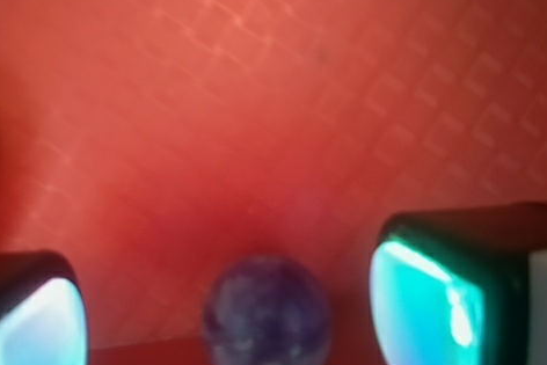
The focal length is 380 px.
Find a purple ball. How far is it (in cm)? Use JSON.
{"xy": [265, 338], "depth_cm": 6.6}
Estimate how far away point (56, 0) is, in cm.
9.1
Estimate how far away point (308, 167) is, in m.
0.09
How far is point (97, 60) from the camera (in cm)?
9.0
